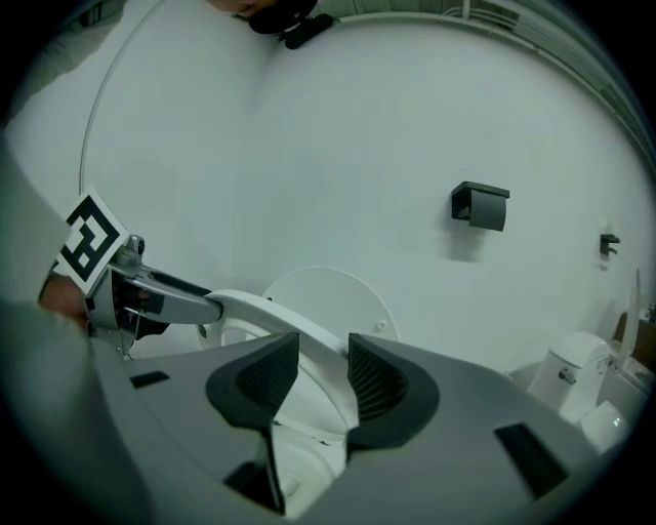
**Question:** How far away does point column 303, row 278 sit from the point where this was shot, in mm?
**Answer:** 330mm

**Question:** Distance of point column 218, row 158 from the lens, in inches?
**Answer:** 25.3in

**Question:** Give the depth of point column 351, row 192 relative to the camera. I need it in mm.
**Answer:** 553mm

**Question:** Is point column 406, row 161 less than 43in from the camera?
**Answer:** yes

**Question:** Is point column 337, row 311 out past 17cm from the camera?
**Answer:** yes

